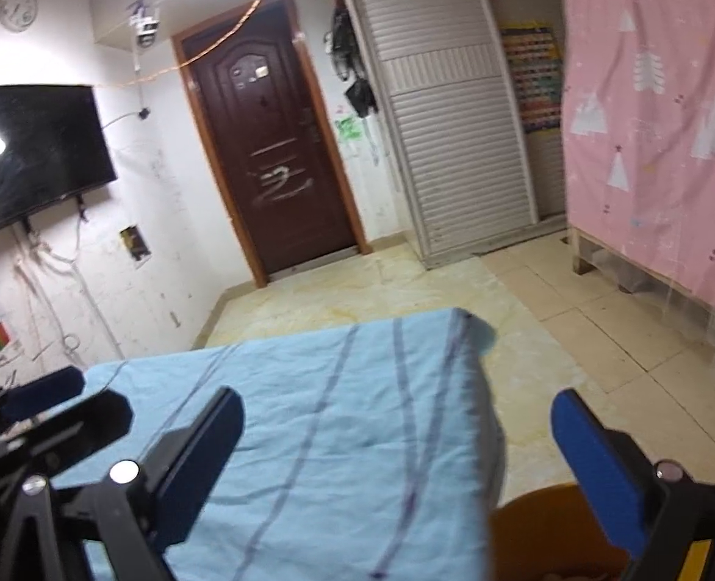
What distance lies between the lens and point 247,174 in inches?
100.86

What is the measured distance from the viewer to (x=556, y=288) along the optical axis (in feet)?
5.235

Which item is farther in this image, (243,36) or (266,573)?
(243,36)

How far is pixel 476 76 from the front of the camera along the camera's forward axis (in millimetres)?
1746

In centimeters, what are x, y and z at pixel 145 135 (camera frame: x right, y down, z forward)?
(-143.7, -101.7, 206.4)

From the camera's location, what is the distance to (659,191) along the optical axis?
3.086 ft

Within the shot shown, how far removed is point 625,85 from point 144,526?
156.3 centimetres

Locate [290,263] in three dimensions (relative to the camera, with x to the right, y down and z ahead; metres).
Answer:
(-0.511, -0.207, 2.843)

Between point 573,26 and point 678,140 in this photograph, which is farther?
point 573,26

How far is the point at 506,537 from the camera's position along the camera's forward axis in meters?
0.265

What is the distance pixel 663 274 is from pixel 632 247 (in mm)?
186

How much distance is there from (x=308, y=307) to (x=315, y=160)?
107.0 centimetres

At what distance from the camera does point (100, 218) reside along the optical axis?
59.63 inches

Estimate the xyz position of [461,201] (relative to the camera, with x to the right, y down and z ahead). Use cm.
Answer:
(58.6, -50.9, 204.5)

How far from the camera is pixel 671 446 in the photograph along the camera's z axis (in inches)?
27.87

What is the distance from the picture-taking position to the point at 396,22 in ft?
5.290

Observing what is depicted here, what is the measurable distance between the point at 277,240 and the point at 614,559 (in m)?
2.736

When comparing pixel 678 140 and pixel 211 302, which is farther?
pixel 211 302

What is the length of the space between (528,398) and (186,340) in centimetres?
184.9

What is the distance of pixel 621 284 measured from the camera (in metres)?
1.350

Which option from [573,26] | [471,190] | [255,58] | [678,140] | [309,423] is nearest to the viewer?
[309,423]

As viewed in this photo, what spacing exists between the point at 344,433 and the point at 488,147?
203.6 cm

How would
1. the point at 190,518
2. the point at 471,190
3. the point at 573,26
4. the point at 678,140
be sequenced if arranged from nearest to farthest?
the point at 190,518 → the point at 678,140 → the point at 573,26 → the point at 471,190
